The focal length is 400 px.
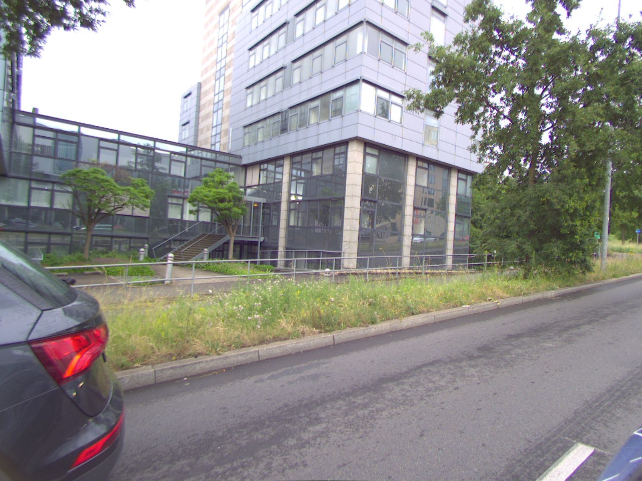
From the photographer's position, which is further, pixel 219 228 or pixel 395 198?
pixel 219 228

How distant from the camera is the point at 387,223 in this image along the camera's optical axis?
85.5 feet

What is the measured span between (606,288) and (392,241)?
14969 millimetres

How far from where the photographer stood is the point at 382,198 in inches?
1011

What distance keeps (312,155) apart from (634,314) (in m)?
22.2

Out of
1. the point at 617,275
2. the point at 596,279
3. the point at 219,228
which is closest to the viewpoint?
the point at 596,279

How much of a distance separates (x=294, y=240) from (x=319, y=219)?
3.35 meters

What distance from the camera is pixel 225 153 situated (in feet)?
113

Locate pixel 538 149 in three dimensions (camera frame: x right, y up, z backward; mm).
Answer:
(7319, 2954, -13258)

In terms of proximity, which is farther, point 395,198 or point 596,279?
point 395,198

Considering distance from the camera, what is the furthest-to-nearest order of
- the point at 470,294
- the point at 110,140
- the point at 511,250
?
the point at 110,140 → the point at 511,250 → the point at 470,294

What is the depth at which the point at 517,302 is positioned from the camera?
29.9 ft

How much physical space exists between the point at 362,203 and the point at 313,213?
723 cm

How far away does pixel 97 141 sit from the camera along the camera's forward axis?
2864 cm

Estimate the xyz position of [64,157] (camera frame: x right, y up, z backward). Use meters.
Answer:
(-20.78, 6.49, -32.55)

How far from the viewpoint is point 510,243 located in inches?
495

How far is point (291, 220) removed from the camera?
2989cm

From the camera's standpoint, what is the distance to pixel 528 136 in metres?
11.8

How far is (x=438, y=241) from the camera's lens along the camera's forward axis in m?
29.3

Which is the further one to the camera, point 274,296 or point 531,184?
point 531,184

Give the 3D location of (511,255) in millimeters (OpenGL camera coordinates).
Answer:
(5896, -444, -12241)

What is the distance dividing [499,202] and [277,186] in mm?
20650

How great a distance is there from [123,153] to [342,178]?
20.0 m
